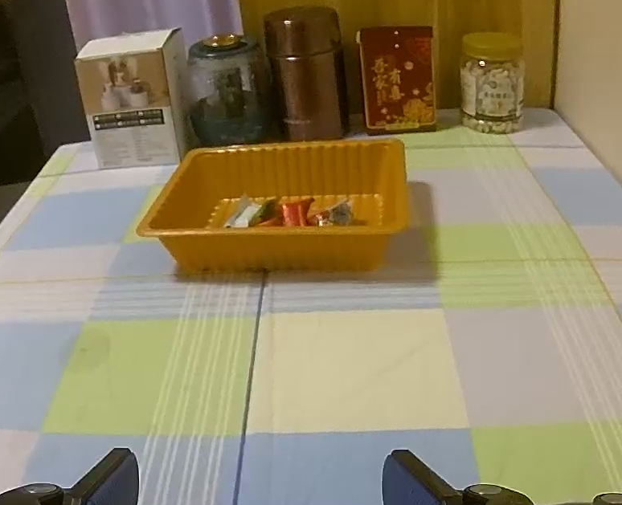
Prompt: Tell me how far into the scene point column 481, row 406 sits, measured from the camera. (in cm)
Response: 45.2

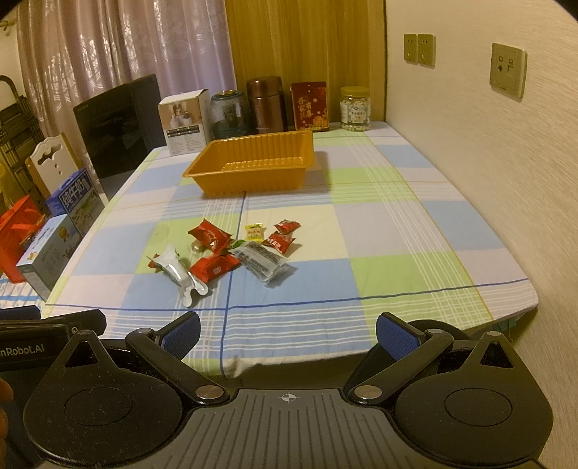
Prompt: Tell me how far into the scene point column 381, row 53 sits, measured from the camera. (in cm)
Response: 69.1

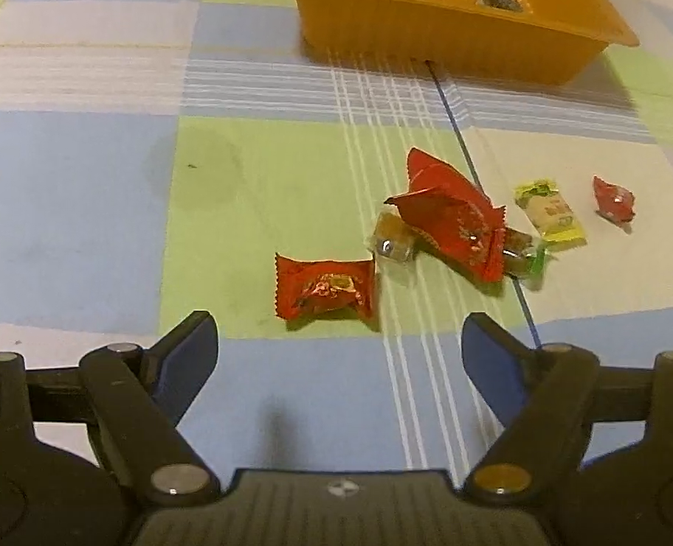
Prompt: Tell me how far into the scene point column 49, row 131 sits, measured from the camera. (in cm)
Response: 28.9

